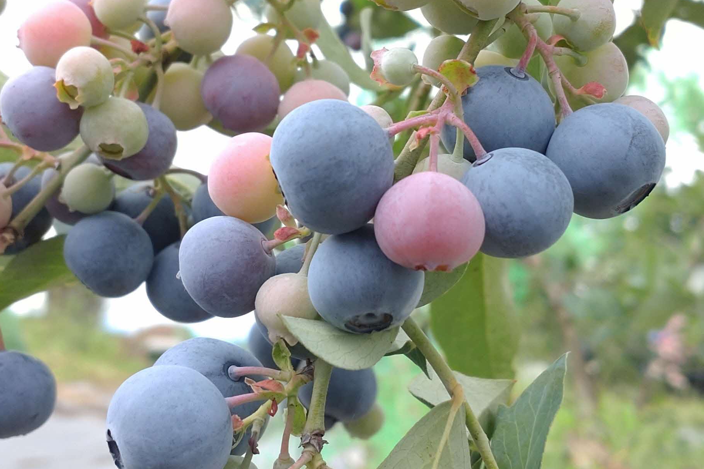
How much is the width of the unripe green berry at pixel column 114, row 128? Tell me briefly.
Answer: The unripe green berry at pixel column 114, row 128: about 10 millimetres.
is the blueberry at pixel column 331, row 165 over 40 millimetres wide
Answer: no
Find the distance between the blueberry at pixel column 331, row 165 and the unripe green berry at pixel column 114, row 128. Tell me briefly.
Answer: About 63 millimetres, straight-line.
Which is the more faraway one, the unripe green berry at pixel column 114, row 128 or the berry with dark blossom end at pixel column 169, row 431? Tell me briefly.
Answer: The unripe green berry.
